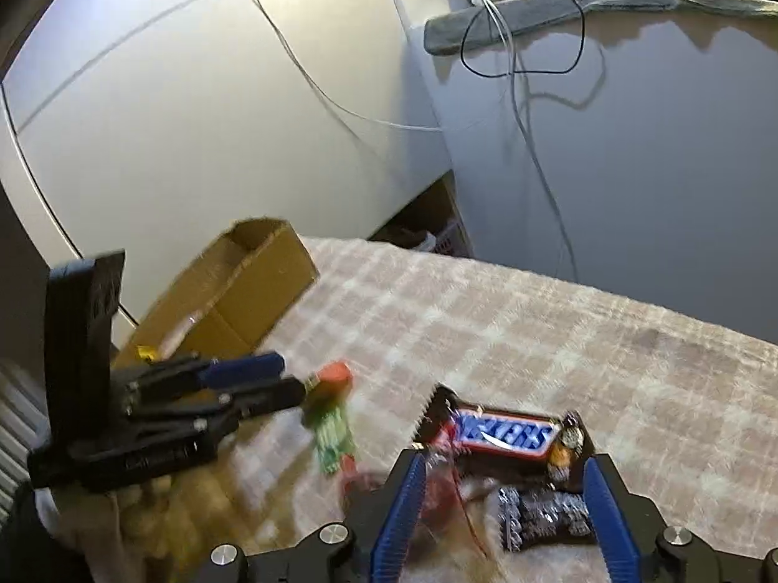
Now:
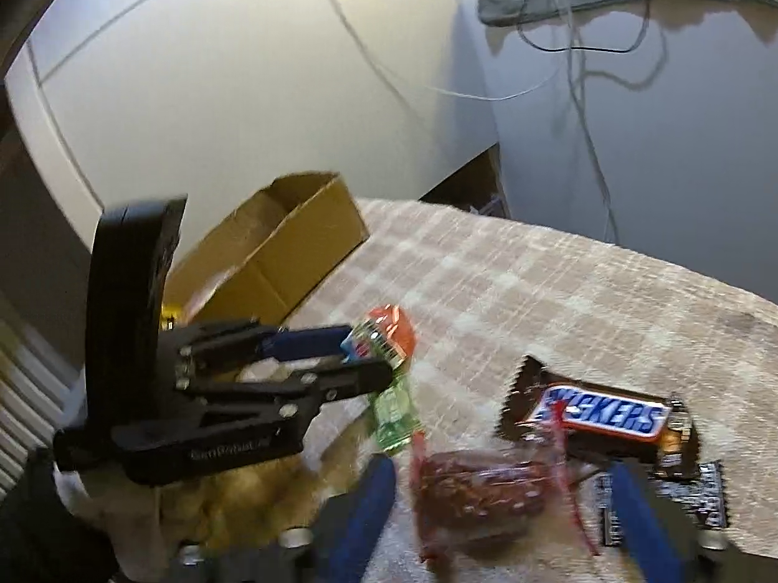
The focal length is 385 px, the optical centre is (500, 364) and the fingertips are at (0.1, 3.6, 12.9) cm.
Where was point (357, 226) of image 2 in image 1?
[307, 268]
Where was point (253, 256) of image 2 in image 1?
[217, 300]
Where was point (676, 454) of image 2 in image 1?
[567, 468]
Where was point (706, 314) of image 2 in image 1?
[613, 334]
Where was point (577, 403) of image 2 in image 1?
[474, 426]
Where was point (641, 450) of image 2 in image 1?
[534, 465]
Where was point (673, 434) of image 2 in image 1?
[565, 450]
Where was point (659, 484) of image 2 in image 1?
[553, 495]
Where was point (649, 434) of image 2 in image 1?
[537, 451]
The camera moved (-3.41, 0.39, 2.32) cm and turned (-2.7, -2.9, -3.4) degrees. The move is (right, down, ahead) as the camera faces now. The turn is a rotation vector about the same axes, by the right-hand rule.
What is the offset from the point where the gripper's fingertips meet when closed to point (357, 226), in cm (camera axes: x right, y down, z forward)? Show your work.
Same point in image 1: (307, 268)
Lens distortion: too large to triangulate
Depth: about 29.6 cm
Right of the camera: about -12.1 cm
Down from the camera: about -11.7 cm
From the fingertips = (right, down, depth) - fingertips = (-12.1, -11.7, 29.6) - (0.1, 3.6, 12.9) = (-12.2, -15.3, 16.7) cm
Between the fingers? no
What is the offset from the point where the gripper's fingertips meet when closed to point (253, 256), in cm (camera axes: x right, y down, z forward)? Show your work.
Same point in image 1: (217, 300)
Lens distortion: too large to triangulate
Depth: about 22.2 cm
Right of the camera: about -17.3 cm
Down from the camera: about -7.5 cm
From the fingertips = (right, down, depth) - fingertips = (-17.3, -7.5, 22.2) - (0.1, 3.6, 12.9) = (-17.4, -11.1, 9.3) cm
Between the fingers? no
